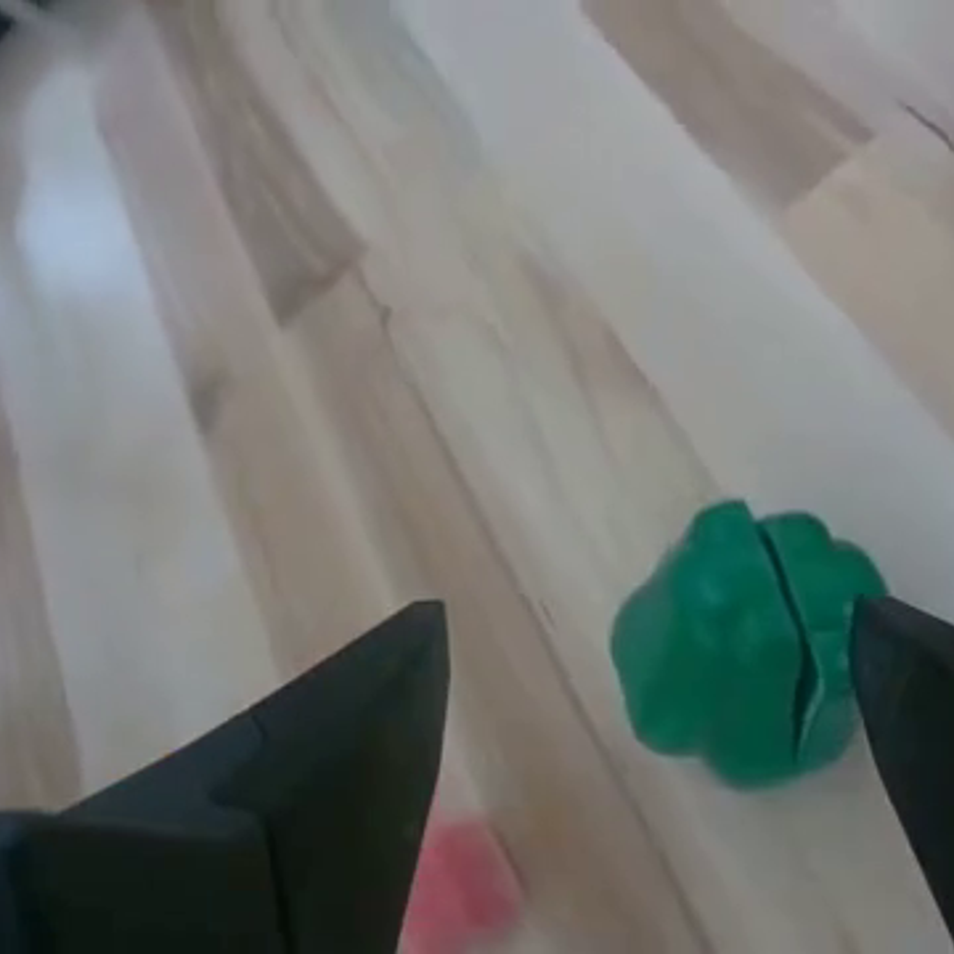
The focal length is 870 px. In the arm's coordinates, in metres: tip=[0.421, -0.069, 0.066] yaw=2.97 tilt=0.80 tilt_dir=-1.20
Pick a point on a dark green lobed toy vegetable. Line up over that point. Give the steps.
Dark green lobed toy vegetable: pixel (751, 645)
Going straight down, the gripper lands at: (721, 650)
Offset right in the picture ≈ 0.005 m
Offset up in the picture ≈ 0.001 m
Picture right, in the arm's axes = (cos(yaw), sin(yaw)) = (cos(2.97), sin(2.97)) = (-0.985, 0.171)
Picture up, in the arm's axes = (-sin(yaw), cos(yaw)) = (-0.171, -0.985)
Move = offset right × picture right + offset up × picture up = 0.005 × (-0.985, 0.171) + 0.001 × (-0.171, -0.985) = (-0.005, 0.000) m
New position = tip + move = (0.421, -0.069) + (-0.005, 0.000) = (0.416, -0.069) m
Distance to move = √((-0.005)² + 0.000²) = 0.005 m
Lined up to begin with (within 0.02 m)? 0.005 < 0.02, so yes
